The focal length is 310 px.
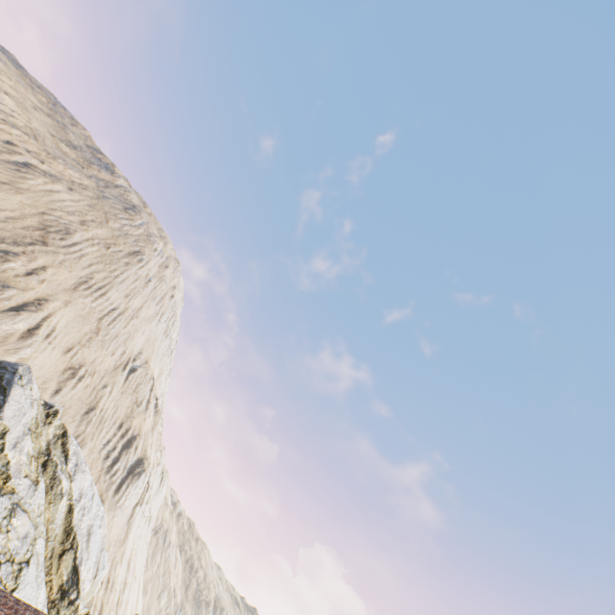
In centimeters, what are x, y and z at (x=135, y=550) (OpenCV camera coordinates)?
(-2179, 3082, 3906)

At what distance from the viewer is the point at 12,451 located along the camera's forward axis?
1257 cm

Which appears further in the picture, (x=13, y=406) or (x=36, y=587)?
(x=13, y=406)

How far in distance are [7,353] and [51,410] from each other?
17417mm

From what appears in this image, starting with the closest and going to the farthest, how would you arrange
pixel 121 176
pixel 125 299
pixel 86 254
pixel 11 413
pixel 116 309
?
pixel 11 413 → pixel 86 254 → pixel 116 309 → pixel 125 299 → pixel 121 176

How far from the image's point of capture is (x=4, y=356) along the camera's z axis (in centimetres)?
2669

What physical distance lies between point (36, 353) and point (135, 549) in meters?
28.0

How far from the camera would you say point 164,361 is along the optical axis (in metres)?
71.2

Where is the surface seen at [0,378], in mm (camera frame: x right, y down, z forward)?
(-13838, 3183, 13859)

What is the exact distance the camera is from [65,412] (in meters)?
32.6

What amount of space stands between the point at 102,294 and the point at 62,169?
20.4 metres

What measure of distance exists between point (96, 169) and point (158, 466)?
57408mm

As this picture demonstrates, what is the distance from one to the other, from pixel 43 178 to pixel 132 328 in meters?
24.2

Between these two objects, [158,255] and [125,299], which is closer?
[125,299]

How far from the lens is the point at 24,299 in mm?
30484

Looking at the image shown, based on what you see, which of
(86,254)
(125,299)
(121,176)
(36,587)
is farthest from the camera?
(121,176)

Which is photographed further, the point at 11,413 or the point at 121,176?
the point at 121,176

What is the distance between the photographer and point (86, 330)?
39875 millimetres

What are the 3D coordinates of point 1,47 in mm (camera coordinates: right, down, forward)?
(-60745, -51590, 61031)

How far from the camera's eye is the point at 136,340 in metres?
53.9

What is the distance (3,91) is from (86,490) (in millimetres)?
55258

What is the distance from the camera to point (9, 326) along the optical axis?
27.6 meters

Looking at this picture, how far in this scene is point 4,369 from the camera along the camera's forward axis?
14.2m
